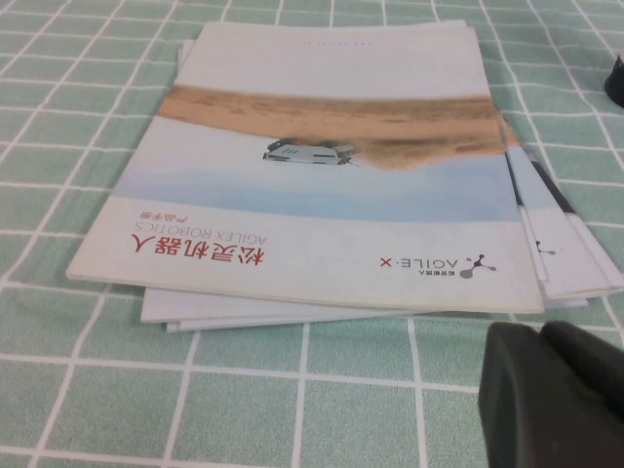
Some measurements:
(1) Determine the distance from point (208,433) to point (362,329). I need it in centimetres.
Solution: Roughly 8.5 centimetres
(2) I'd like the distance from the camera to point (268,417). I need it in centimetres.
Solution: Roughly 25.1 centimetres
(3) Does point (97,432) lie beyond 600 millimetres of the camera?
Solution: No
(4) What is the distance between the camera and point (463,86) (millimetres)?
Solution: Roughly 439 millimetres
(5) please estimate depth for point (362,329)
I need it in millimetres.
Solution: Roughly 285 millimetres
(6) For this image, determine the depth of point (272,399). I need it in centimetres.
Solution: Roughly 25.8 centimetres
